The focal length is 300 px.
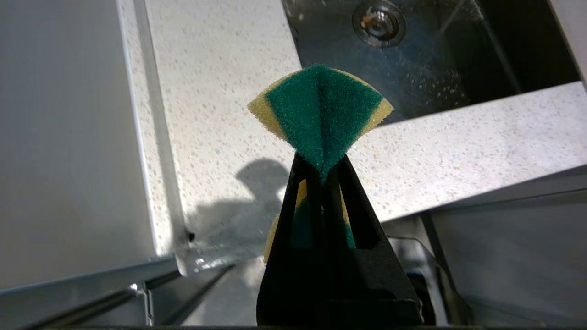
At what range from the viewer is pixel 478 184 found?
0.321m

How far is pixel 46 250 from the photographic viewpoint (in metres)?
0.125

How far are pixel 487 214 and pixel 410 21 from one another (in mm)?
558

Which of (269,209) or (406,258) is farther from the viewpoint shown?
(406,258)

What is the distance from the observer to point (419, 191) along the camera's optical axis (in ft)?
1.027

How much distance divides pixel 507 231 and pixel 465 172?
0.587 meters

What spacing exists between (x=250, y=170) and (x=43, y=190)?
7.17 inches

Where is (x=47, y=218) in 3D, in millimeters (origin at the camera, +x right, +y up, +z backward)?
(-108, -22, -131)

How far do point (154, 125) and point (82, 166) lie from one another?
0.100 metres

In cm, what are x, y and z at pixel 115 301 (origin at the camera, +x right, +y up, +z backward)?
(-15.0, -11.2, -25.2)

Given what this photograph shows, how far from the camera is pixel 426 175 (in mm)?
318

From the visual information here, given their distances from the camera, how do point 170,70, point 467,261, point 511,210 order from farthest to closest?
point 467,261, point 511,210, point 170,70

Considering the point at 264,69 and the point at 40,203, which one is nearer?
the point at 40,203

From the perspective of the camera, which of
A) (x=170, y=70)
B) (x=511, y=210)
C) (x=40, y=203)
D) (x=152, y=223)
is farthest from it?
(x=511, y=210)

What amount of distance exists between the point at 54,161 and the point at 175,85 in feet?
0.618

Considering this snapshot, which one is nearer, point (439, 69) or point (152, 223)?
point (152, 223)

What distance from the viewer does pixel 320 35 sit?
0.537 meters

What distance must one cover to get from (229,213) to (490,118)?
0.310 m

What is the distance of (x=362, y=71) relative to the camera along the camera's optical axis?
1.758 ft

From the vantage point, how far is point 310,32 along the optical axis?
0.536 meters

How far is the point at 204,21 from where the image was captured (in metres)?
0.337

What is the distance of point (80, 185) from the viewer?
0.162 metres

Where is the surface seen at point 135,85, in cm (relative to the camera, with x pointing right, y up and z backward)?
(-14.1, 7.5, -26.6)
